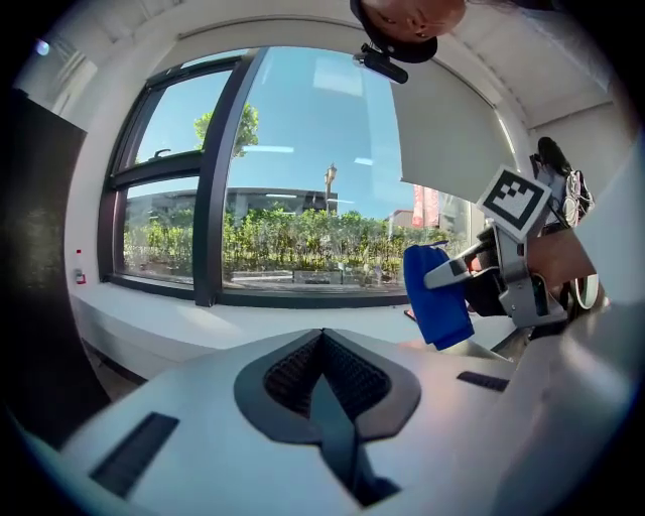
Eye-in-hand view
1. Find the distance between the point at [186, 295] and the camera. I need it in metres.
0.568
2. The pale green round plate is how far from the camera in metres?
Not found.
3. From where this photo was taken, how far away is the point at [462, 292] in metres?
0.167
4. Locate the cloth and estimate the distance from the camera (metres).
[438, 297], 0.183 m
